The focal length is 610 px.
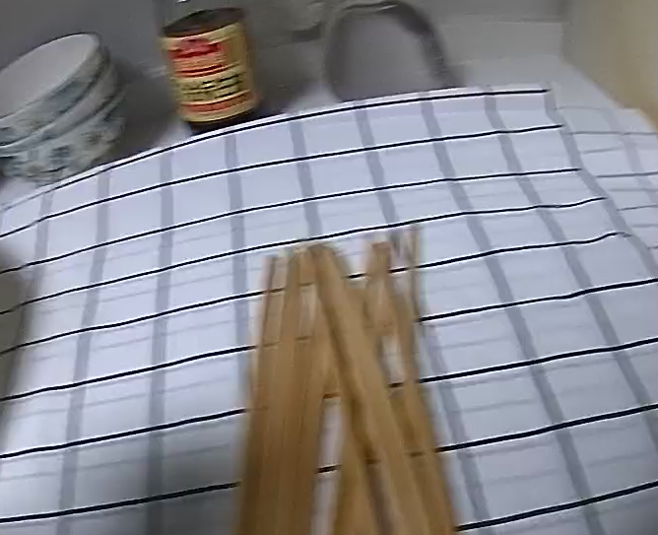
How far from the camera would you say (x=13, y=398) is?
30.9cm

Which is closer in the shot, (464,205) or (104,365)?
(104,365)

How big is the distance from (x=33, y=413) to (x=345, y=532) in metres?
0.186

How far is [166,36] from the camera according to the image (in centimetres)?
41.8

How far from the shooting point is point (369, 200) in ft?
1.284

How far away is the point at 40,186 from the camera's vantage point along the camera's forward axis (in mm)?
459

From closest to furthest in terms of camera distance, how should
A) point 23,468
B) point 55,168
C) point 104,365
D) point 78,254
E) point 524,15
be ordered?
point 23,468, point 104,365, point 78,254, point 55,168, point 524,15

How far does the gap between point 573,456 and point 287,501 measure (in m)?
0.129

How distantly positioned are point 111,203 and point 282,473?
250 millimetres

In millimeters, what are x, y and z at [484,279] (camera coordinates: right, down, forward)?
(85, 4, 330)

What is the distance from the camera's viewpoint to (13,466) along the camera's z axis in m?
0.275

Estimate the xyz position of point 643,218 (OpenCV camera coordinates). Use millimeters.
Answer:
(202, -43, 361)

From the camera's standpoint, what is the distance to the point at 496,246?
34.6 centimetres

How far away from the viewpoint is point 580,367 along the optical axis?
281 millimetres

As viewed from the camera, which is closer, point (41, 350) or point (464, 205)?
point (41, 350)

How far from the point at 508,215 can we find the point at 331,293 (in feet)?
0.412

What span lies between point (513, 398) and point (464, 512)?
6.4 cm

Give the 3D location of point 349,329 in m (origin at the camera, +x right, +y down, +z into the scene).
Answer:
(0.010, 0.032, 0.309)

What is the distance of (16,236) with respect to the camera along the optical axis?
41.1cm

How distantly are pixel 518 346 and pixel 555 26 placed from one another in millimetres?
389

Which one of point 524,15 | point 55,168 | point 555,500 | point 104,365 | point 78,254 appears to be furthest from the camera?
point 524,15

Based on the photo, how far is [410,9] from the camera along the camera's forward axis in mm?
444

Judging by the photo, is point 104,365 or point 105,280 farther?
point 105,280
